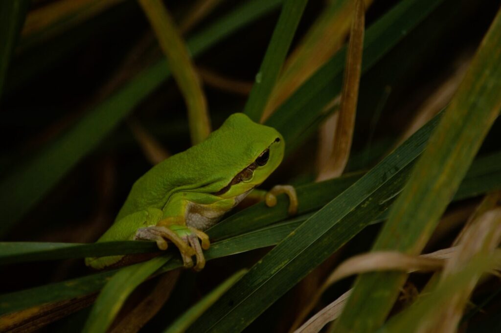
length estimate for the frog gripping a leaf @ <197, 191>: 1.5 in
